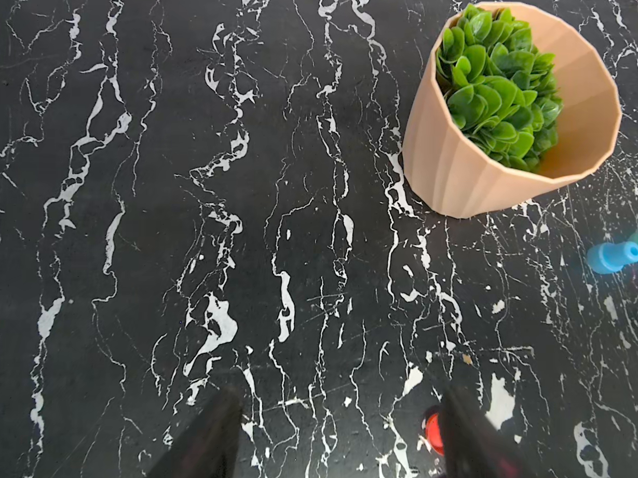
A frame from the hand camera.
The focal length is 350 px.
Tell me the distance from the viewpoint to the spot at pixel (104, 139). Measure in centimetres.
approximately 31.4 cm
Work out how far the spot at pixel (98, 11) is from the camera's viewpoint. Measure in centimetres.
approximately 34.6 cm
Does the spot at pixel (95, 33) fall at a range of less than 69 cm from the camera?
yes
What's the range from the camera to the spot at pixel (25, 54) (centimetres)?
approximately 32.9 cm
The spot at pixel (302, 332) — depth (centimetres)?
approximately 28.7 cm
